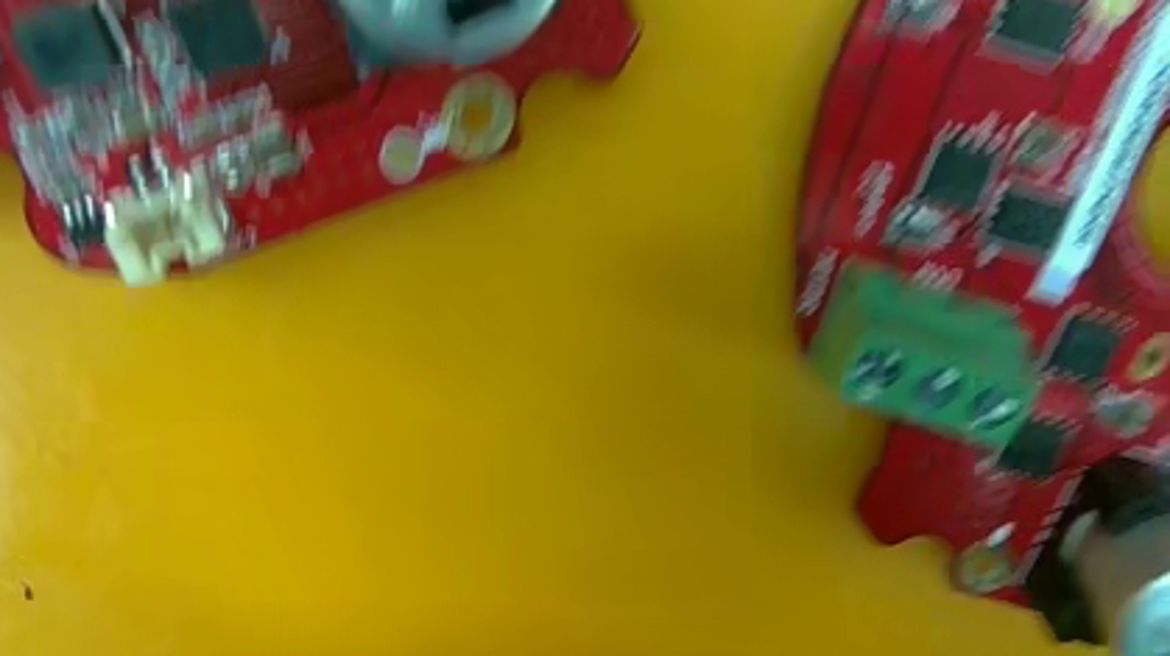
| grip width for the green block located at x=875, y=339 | 0.02 m |
